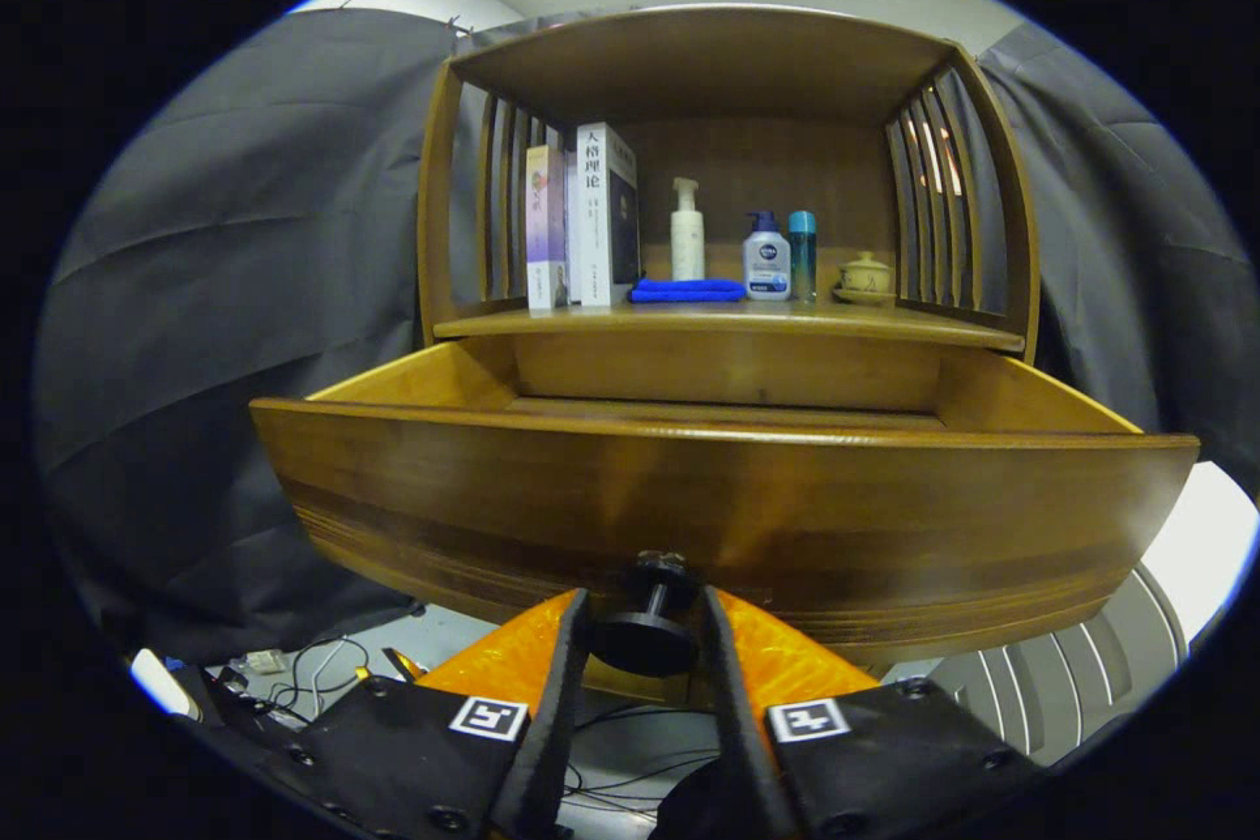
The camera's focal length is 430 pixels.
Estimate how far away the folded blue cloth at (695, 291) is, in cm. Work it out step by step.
Actual size: about 13.8 cm
Edges: (631, 291), (746, 291)
Apparent size = 746 - 631 = 115 px
Depth = focal length * actual size / apparent size = 430 * 13.8 / 115 = 51.6 cm
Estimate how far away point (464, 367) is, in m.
0.386
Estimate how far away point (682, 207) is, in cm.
50.8
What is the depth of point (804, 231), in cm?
48.1
